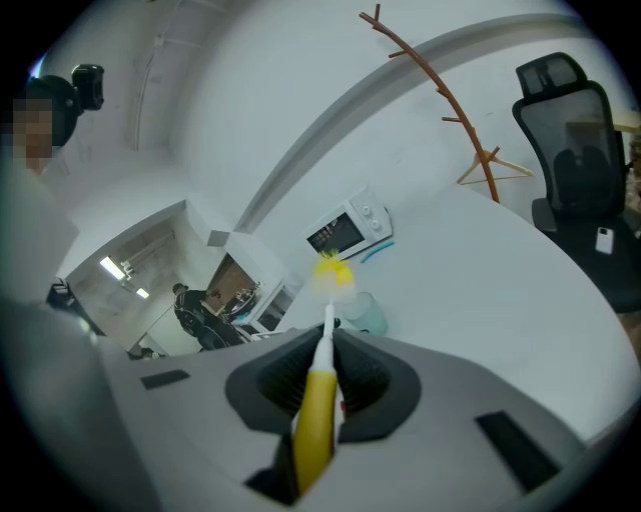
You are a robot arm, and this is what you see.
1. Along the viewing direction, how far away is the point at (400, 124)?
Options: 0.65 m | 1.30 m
0.65 m
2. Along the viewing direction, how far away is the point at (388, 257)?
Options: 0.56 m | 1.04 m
0.56 m
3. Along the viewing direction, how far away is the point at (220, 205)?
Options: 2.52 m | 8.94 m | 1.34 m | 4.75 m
1.34 m
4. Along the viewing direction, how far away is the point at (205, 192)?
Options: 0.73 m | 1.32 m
1.32 m
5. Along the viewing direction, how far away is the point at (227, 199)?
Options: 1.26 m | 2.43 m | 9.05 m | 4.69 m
1.26 m
